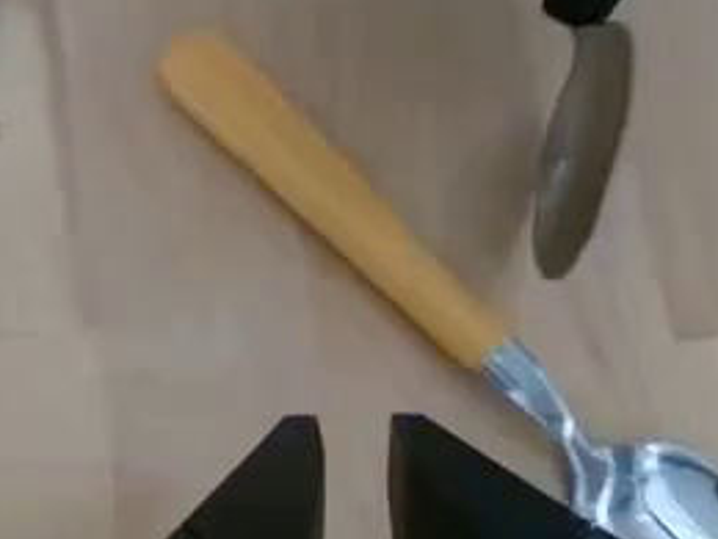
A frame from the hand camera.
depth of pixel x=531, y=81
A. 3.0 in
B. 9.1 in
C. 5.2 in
B. 9.1 in
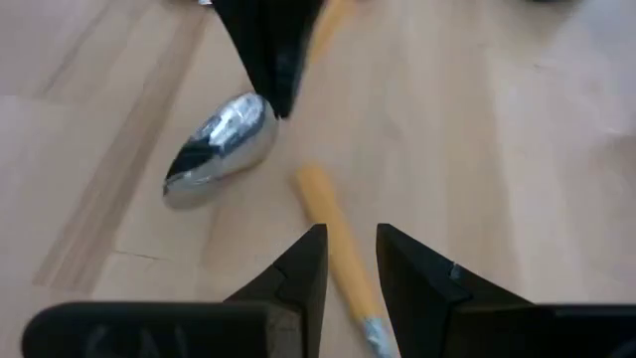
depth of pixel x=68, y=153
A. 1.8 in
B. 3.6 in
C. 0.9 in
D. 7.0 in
D. 7.0 in
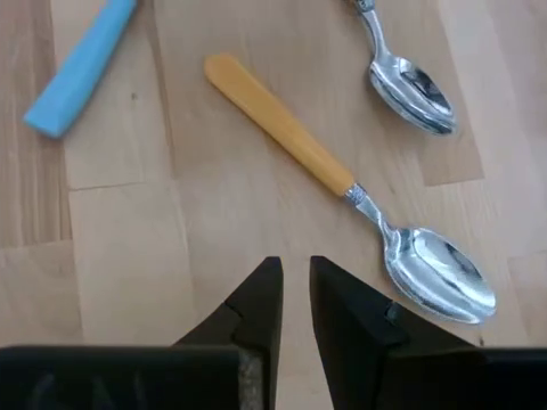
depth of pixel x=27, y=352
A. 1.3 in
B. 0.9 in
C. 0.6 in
A. 1.3 in
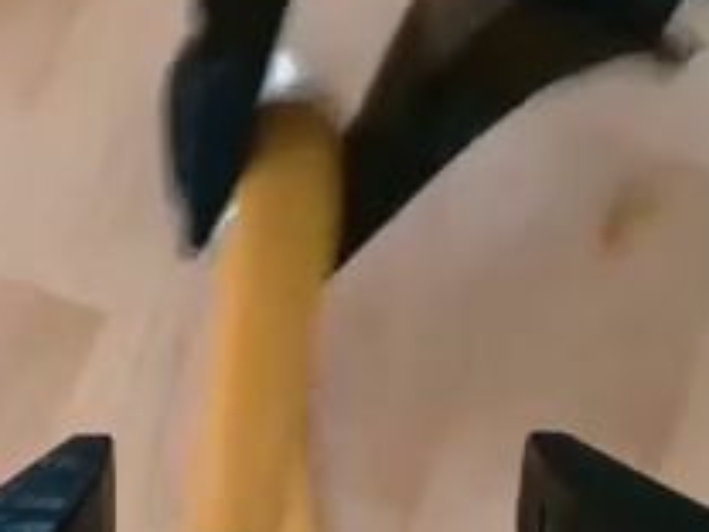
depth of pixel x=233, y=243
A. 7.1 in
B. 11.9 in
A. 7.1 in
